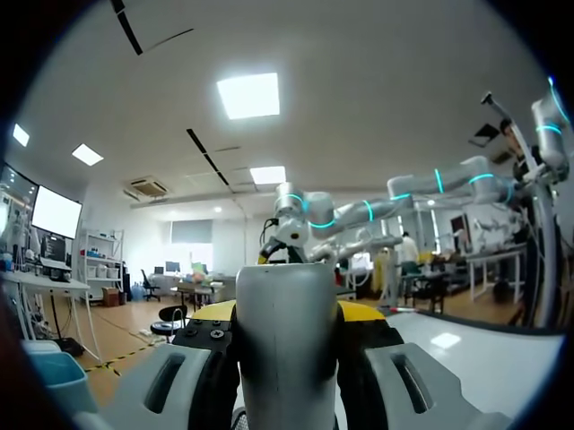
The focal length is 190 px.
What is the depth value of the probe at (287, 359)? 0.07 meters
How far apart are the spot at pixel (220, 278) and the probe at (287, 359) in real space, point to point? 4.94 meters
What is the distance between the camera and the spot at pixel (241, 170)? 3.17 meters
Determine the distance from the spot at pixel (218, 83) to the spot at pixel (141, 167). 2.25 meters
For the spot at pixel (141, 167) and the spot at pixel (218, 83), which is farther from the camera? the spot at pixel (141, 167)
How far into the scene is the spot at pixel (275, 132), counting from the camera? 2.28 meters
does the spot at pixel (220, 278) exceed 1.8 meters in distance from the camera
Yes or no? yes
